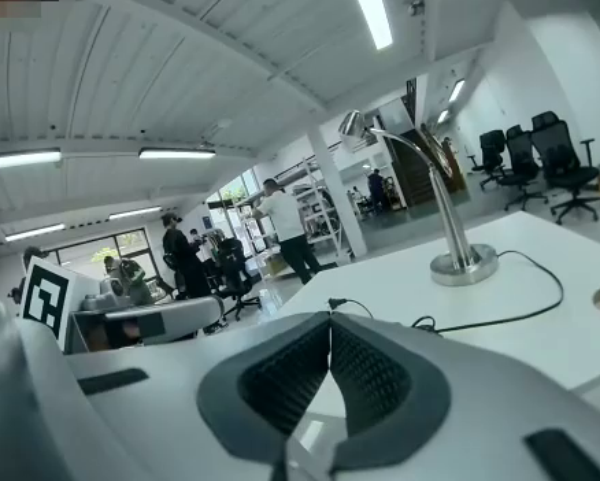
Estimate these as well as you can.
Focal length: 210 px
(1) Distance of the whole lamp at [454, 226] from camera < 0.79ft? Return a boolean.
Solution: False
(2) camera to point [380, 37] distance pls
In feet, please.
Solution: 4.7ft.
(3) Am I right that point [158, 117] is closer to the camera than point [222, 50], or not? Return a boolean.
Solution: False
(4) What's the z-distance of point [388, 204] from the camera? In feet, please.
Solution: 14.9ft.
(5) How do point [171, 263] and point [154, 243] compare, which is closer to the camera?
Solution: Point [171, 263].
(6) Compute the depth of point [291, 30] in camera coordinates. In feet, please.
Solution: 5.1ft.
